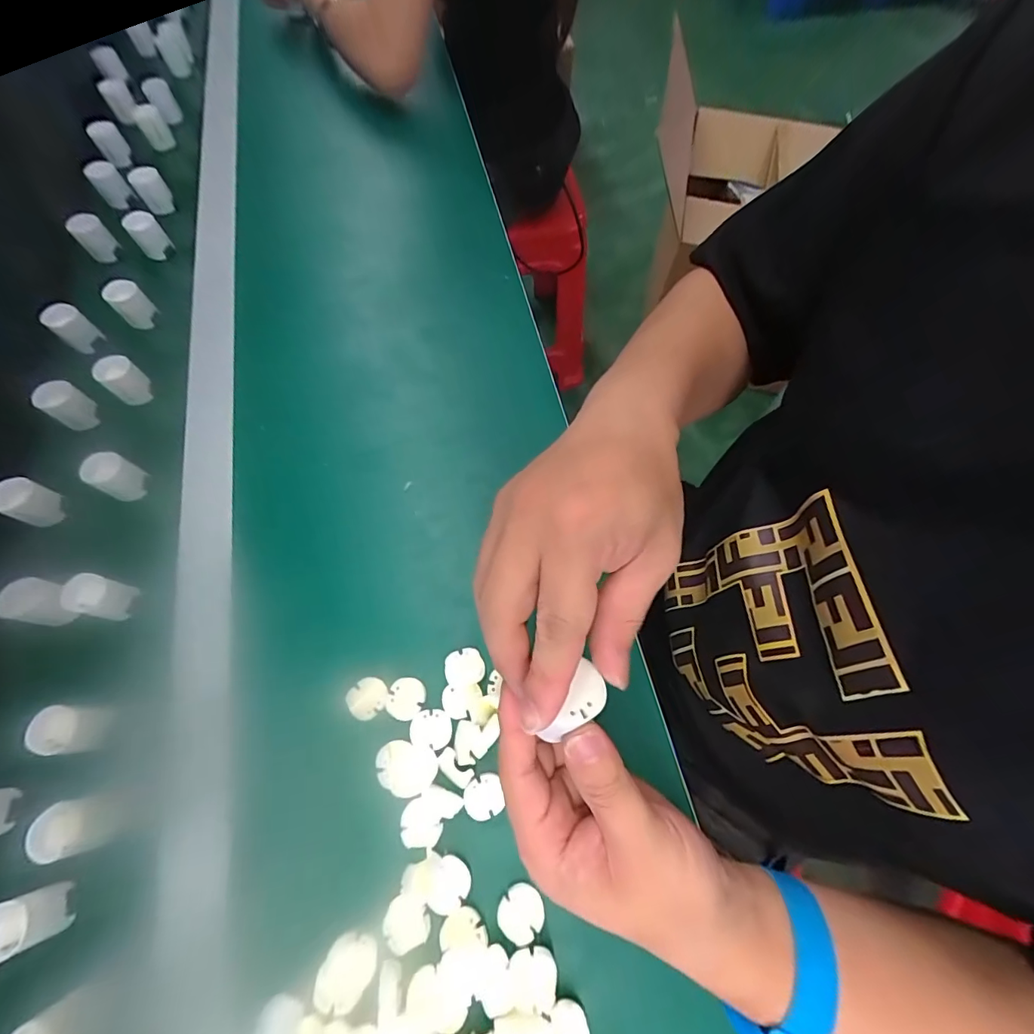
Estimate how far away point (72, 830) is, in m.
0.27
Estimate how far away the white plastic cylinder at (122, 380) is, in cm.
41.0
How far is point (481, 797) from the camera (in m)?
0.30
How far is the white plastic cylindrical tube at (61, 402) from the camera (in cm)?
40.1
